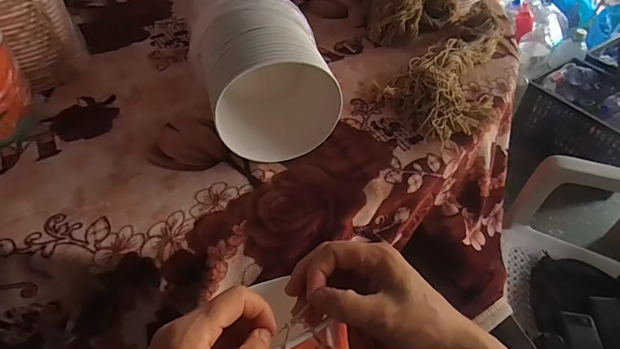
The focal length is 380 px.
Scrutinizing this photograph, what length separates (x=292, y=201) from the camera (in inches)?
20.08

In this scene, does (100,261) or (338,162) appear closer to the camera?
(100,261)

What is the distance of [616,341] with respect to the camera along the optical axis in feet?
2.319

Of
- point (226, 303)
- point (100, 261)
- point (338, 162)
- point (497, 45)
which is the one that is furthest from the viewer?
point (497, 45)

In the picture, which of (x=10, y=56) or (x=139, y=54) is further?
(x=139, y=54)

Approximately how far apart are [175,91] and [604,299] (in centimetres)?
92.8

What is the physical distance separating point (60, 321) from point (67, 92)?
14.79 inches

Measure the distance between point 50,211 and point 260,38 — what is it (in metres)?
0.340

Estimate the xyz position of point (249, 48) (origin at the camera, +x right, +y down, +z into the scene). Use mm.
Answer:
(-73, -157, 484)

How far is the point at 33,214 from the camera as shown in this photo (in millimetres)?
519

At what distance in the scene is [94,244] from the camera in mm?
486

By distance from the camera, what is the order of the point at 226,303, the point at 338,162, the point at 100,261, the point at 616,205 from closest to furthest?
the point at 226,303 < the point at 100,261 < the point at 338,162 < the point at 616,205

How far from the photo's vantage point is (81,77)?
2.383 feet

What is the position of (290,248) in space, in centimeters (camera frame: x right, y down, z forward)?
(-2.3, 9.4, 49.8)

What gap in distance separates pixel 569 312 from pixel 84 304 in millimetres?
846

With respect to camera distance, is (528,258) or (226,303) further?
(528,258)

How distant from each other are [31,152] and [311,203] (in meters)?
0.417

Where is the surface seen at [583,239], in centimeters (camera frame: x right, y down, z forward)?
(103.4, 24.5, 135.9)

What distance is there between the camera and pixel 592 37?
6.024 ft

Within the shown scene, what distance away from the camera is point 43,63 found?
2.204 ft

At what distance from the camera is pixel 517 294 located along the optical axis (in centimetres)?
77.3

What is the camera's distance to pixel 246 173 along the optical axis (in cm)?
55.0

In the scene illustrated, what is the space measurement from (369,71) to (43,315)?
0.608 metres
